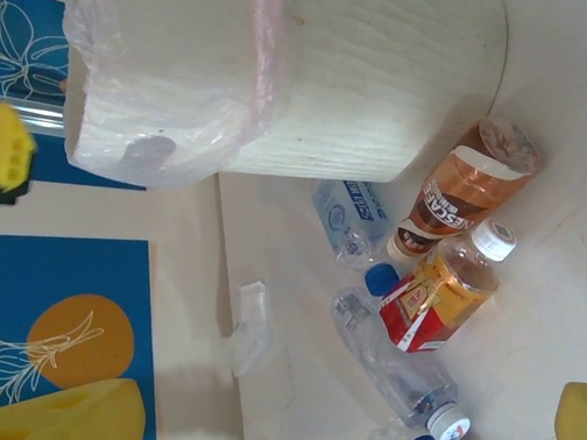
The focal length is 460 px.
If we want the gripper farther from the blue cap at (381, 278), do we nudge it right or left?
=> left
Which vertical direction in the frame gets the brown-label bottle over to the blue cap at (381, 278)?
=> down
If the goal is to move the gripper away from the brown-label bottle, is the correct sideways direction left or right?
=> left
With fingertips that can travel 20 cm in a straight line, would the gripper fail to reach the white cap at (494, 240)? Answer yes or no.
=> yes
